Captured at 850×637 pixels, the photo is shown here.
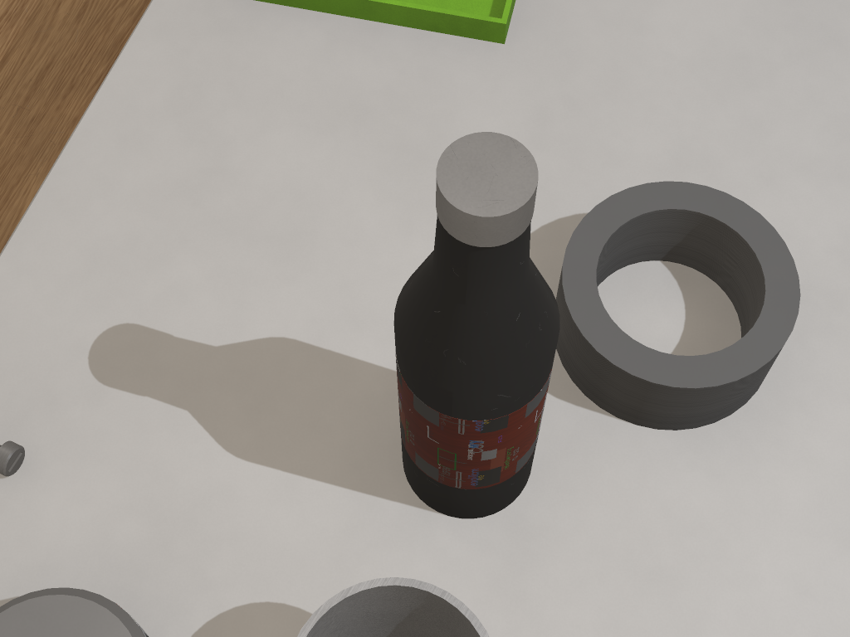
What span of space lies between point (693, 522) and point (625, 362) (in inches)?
3.22

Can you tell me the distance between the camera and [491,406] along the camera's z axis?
0.434m

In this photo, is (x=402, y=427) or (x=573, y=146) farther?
(x=573, y=146)

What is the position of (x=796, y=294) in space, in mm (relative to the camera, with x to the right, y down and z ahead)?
(166, -11, 544)

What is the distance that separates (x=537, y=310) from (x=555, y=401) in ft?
0.548

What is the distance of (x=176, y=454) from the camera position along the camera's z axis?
562mm

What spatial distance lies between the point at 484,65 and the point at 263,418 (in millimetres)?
236

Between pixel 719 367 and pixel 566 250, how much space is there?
3.40 inches

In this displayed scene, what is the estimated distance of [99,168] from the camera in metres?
0.635

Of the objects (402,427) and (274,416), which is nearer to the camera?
(402,427)

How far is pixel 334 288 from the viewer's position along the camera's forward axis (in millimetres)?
602

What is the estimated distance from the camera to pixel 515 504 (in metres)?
0.550

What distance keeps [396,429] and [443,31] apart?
23.8cm

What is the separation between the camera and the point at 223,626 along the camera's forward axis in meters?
0.525

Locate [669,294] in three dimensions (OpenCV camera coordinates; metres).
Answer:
(0.121, -0.012, 0.599)

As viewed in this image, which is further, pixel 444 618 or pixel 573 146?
pixel 573 146

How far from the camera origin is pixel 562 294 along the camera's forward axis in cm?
55.0

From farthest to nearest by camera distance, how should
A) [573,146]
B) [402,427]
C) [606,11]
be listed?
[606,11] → [573,146] → [402,427]

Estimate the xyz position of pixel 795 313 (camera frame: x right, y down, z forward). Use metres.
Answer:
(0.165, -0.002, 0.540)

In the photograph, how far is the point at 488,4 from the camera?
0.681m

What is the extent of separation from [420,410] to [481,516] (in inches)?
4.20

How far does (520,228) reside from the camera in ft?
1.187

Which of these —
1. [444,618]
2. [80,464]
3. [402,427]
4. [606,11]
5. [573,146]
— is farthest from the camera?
[606,11]
